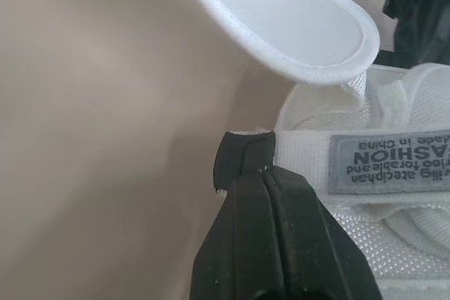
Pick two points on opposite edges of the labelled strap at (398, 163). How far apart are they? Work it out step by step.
Real span ≈ 1.8 cm
Opposite edges: (396, 130), (401, 202)
Apparent span = √((401 − 396)² + (202 − 130)²) = 72 px
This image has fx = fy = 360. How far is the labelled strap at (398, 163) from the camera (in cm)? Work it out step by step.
Distance from the camera = focal length × real span / apparent span = 360 × 1.8 / 72 = 9.0 cm
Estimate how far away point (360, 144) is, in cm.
9.1
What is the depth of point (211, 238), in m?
0.067
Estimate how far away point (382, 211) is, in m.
0.091
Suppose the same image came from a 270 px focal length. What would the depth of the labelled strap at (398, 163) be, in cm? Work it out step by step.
Distance from the camera = focal length × real span / apparent span = 270 × 1.8 / 72 = 6.8 cm
